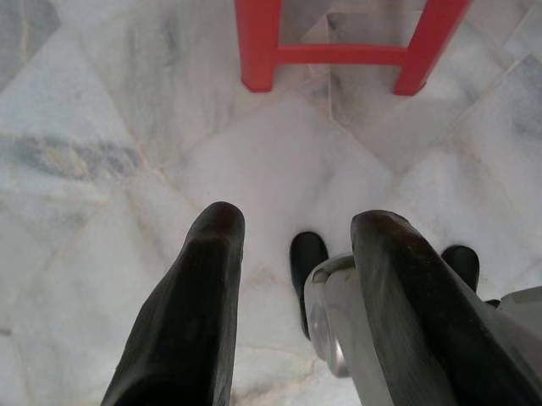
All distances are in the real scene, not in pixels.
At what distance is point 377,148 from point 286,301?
33.1 centimetres

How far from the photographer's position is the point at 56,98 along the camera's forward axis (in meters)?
0.690

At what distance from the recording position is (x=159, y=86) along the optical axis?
67.5 cm

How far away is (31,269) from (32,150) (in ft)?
0.770

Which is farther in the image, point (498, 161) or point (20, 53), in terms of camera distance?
point (20, 53)

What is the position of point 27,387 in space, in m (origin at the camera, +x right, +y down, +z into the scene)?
(-0.462, 0.352, 0.656)

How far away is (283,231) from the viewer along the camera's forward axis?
64.1cm

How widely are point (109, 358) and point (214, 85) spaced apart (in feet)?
1.830

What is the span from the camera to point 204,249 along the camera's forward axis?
7.4 centimetres

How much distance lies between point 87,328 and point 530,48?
99.4 cm

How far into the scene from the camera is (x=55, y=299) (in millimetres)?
662

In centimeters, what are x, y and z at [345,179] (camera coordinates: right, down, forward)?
(13.9, -4.3, 64.1)

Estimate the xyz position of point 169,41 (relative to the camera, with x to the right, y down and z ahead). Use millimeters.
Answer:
(-200, -321, 681)

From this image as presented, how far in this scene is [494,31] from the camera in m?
0.648

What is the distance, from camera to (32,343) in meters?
0.659

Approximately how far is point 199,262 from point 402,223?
50 millimetres

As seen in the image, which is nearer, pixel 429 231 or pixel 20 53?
pixel 429 231

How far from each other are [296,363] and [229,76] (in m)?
0.556

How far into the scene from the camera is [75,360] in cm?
65.1

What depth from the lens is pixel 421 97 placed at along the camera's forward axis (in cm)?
64.6
